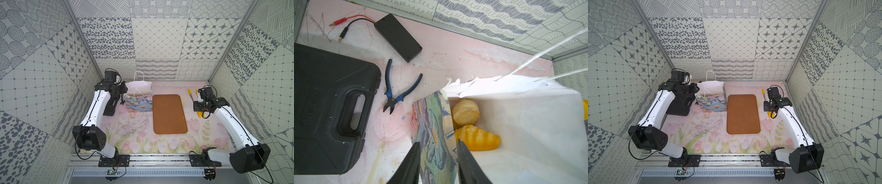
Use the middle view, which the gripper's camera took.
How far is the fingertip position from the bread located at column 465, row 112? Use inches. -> 7.8in.
